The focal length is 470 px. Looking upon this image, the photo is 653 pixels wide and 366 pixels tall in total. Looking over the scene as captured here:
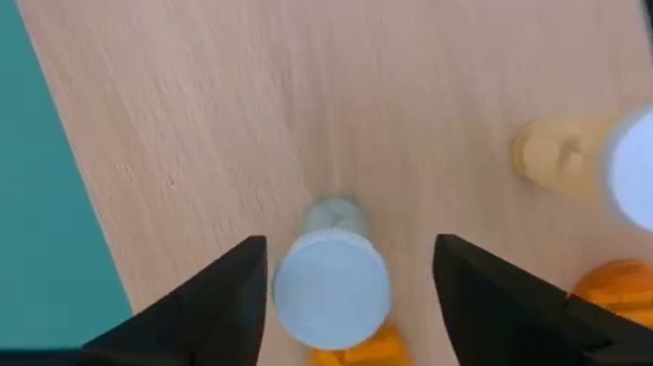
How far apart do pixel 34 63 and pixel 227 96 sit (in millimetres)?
72

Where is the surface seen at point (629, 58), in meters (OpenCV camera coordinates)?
(0.096, -0.039, 0.152)

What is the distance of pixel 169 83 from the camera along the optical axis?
156 mm

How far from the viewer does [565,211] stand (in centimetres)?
15.9

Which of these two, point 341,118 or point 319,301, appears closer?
point 319,301

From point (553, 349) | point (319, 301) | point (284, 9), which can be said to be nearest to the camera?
point (553, 349)

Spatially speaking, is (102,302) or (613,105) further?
(102,302)

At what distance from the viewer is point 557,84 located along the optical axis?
6.05 inches

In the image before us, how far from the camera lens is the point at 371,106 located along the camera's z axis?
0.512 feet

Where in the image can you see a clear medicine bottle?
(332, 282)

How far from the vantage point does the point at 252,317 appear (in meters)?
0.087

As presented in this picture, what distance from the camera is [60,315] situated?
18.0 cm

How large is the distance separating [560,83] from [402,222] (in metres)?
0.068

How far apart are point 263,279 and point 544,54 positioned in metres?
0.118

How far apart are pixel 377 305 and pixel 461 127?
0.273ft

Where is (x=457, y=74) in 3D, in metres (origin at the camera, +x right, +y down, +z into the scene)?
(0.042, -0.035, 0.154)

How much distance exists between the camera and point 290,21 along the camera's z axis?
6.02 inches

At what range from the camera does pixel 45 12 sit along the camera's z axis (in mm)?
153
